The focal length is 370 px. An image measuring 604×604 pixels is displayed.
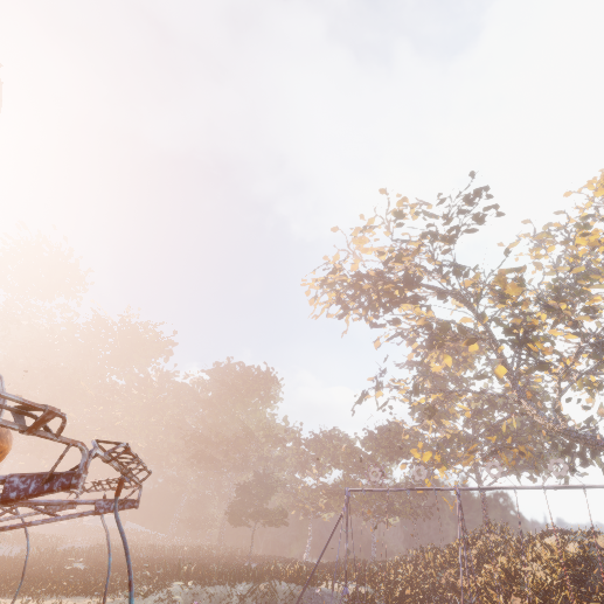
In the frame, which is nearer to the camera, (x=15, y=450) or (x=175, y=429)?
(x=15, y=450)

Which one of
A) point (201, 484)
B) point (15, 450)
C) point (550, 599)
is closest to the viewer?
point (550, 599)

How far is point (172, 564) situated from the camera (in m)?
28.1

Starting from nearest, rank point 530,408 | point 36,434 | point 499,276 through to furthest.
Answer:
point 36,434 < point 499,276 < point 530,408

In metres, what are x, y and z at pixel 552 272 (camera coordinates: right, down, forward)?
(19.57, -2.21, 28.28)

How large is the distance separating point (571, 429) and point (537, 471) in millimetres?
10724

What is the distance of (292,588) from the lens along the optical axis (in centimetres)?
2348

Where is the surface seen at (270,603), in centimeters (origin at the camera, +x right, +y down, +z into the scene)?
(-185, 1837, 2221)

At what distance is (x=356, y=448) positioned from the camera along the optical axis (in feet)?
178

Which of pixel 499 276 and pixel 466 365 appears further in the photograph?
pixel 466 365

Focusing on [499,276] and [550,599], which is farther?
[499,276]

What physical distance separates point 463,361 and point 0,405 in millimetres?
54637

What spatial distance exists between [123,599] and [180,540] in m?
63.0

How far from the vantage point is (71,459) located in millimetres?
76522

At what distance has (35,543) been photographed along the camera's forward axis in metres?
42.0

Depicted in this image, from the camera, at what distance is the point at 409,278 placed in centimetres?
2653

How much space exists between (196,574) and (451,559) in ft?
60.6

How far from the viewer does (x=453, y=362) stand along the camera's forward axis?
50663 millimetres

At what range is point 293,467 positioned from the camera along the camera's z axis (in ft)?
199

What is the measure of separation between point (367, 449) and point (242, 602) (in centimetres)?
3603

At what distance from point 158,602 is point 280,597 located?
851 cm

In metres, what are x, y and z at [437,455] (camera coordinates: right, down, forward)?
(11.40, 12.85, 30.23)

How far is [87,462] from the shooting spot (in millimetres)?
2539
